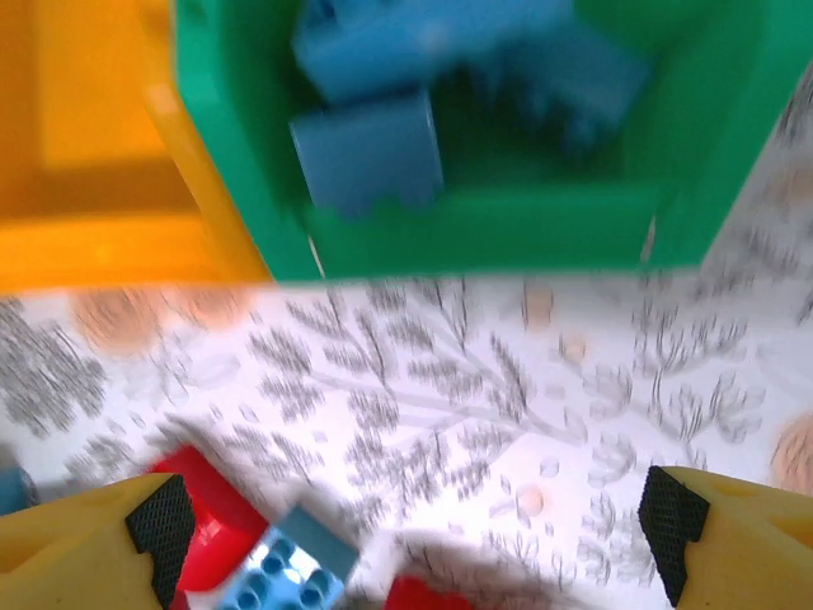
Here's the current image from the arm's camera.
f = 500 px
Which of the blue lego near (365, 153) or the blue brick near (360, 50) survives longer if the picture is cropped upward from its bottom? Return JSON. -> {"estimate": "the blue brick"}
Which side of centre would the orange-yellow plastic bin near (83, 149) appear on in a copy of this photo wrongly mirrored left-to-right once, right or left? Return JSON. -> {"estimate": "right"}
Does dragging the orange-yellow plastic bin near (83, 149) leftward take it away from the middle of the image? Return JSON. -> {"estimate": "yes"}
